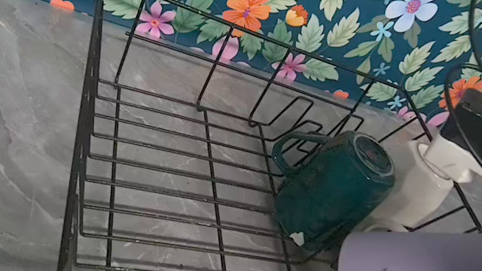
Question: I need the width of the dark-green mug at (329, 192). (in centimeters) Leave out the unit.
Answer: 11.8

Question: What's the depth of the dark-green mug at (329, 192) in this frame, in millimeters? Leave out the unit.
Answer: 400

